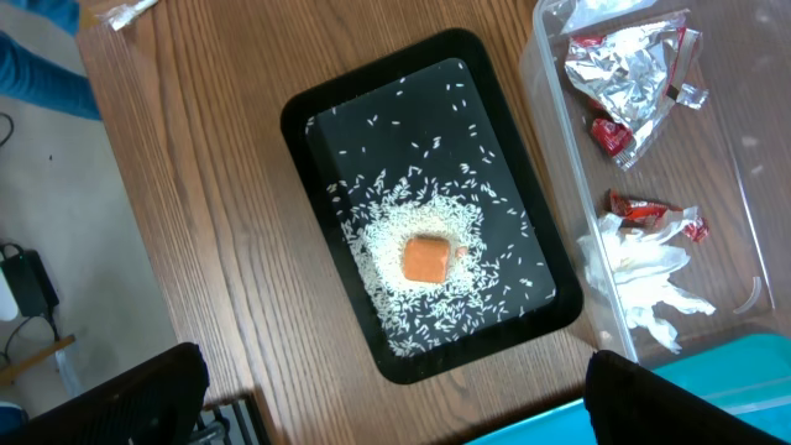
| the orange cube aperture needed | 4 centimetres |
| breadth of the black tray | 20 centimetres |
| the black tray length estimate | 29 centimetres |
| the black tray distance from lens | 37 centimetres |
